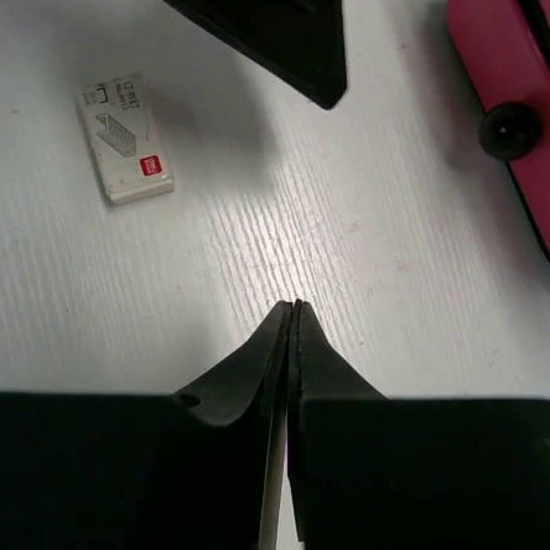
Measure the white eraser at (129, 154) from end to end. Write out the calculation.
True size ≈ 5.5 cm
Endpoints: (107, 82), (143, 197)
Size in the image = √((143 − 107)² + (197 − 82)²) = 121 px
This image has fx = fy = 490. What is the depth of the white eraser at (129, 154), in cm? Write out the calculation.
Depth = focal length × true size / size in the image = 490 × 5.5 / 121 = 22.3 cm
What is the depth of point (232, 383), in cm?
8.4
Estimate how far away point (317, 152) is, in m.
0.258
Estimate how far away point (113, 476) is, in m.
0.030
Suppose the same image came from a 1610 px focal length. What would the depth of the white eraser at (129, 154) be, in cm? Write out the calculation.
Depth = focal length × true size / size in the image = 1610 × 5.5 / 121 = 73.2 cm
